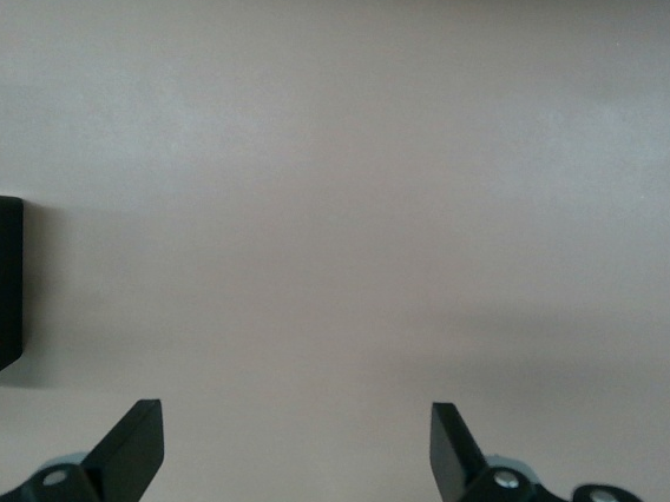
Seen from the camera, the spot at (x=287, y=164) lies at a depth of 58 centimeters.
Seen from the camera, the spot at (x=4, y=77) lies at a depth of 57 centimeters.
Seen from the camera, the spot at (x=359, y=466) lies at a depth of 62 centimeters.
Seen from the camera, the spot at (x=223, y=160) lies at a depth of 58 centimeters.
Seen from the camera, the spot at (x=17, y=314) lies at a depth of 58 centimeters.
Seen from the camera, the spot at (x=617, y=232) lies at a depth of 59 centimeters.
